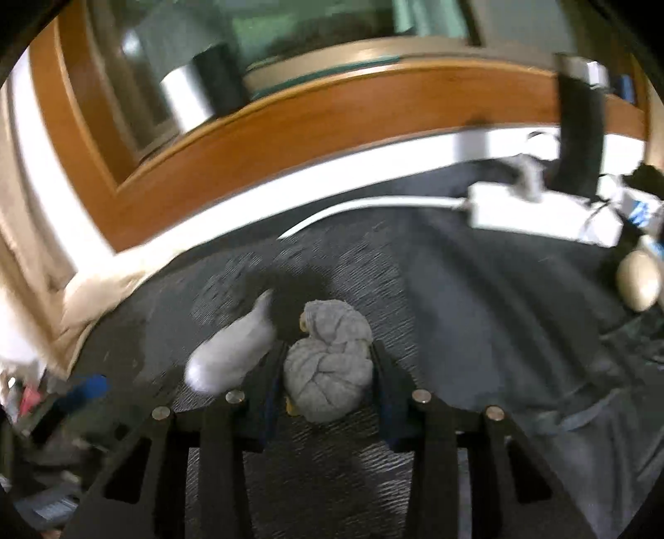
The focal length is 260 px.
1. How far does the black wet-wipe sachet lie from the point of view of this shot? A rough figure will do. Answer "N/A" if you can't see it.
N/A
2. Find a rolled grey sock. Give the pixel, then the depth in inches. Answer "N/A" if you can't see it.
(330, 365), 4 in
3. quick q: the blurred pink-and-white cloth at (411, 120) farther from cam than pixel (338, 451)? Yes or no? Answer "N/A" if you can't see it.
N/A
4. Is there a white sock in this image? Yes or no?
Yes.
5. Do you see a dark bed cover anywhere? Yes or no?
Yes.
